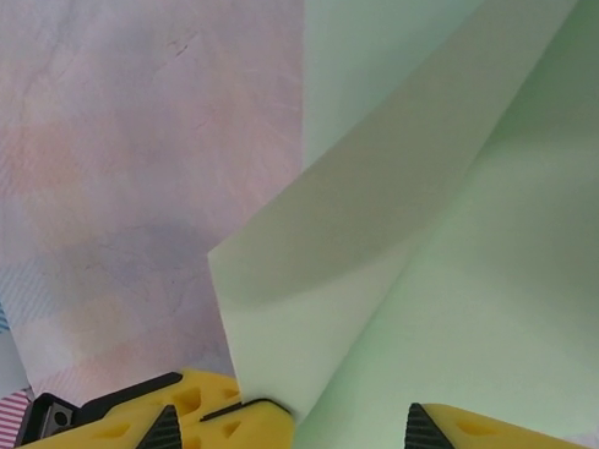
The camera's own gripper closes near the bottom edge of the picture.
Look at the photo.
### Q: Based on the wrist camera image, which vertical direction must the end effector shift to point directly at the paper seen at (473, 197)?
up

### How far left/right must the TCP travel to sit in line with the paper seen at (473, 197), in inches?
right 1.7 inches

### Along the gripper's pointing direction, would the paper seen at (473, 197) lie beyond a 3.3 inches advance?
no

